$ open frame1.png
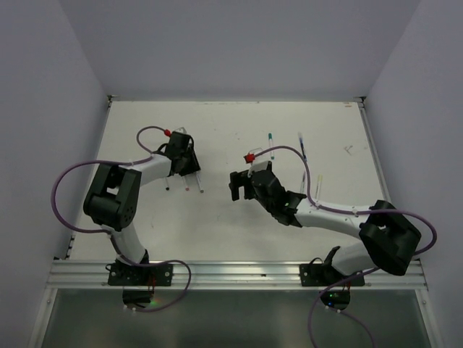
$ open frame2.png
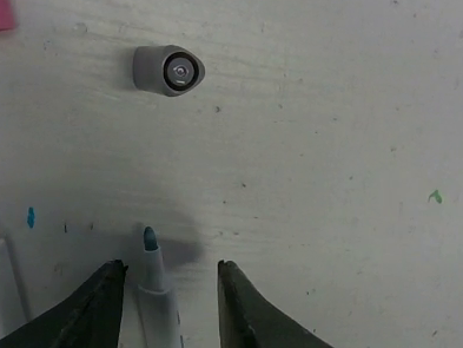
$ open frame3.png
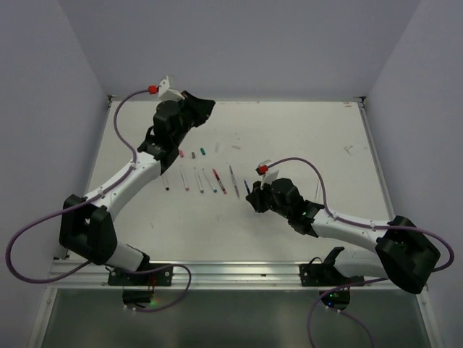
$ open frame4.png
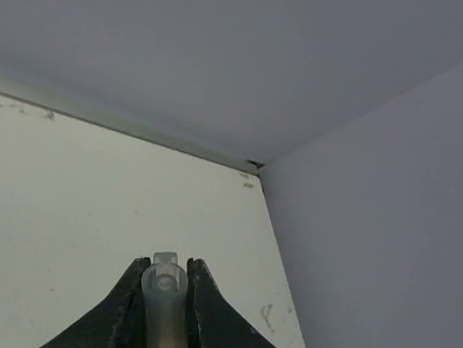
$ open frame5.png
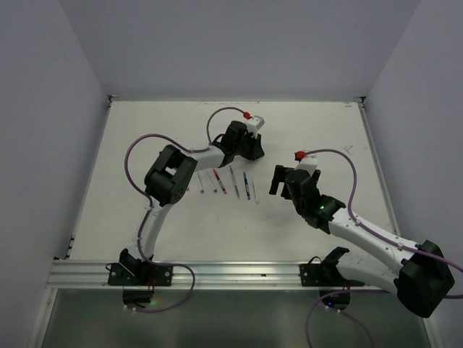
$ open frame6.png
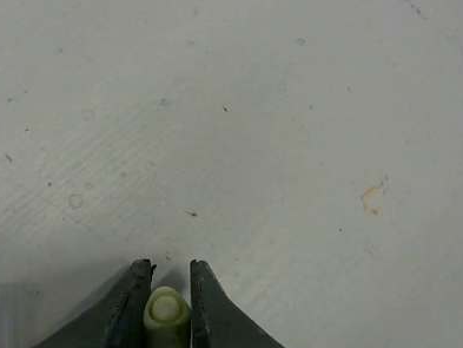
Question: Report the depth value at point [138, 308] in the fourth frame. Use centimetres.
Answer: 10.4 cm

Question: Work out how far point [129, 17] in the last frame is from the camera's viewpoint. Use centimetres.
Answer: 16.6 cm

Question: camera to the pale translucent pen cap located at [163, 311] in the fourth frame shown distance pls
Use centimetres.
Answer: 11.9 cm

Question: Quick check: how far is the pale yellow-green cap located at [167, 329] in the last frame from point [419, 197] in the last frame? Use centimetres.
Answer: 14.2 cm

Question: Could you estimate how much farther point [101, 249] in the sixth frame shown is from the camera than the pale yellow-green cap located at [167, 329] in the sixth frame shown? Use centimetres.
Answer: 3.3 cm

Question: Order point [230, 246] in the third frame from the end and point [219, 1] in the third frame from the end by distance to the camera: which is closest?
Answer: point [219, 1] in the third frame from the end

